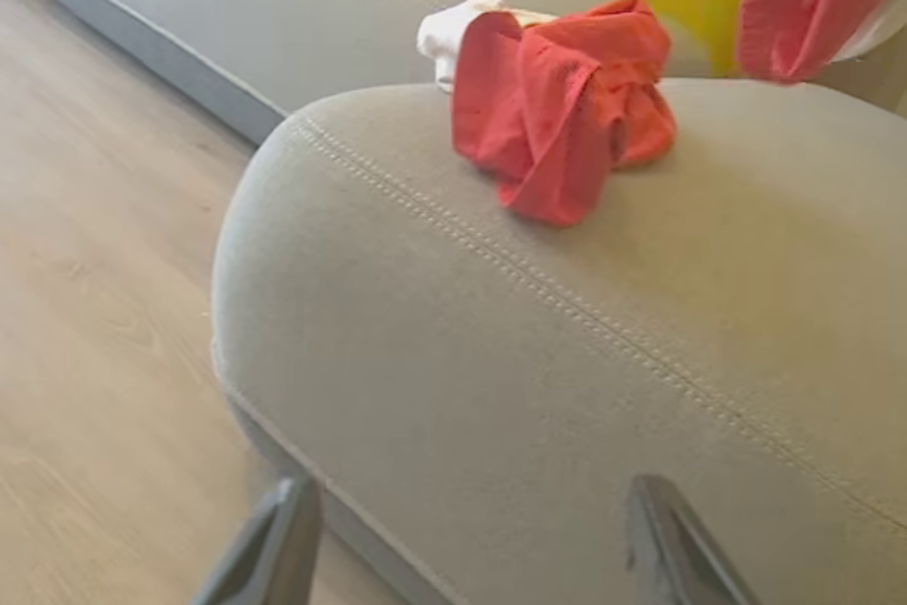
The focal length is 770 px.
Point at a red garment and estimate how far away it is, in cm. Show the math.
Location: (561, 114)
Edges: (553, 22), (575, 221)
Span in pixels = √((575 - 553)² + (221 - 22)²) = 200 px
Real span ≈ 11.7 cm
Distance from the camera = focal length · real span / span in pixels = 770 · 11.7 / 200 = 45.0 cm
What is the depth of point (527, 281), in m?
0.45
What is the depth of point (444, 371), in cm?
47.6
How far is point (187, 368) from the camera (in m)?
0.80
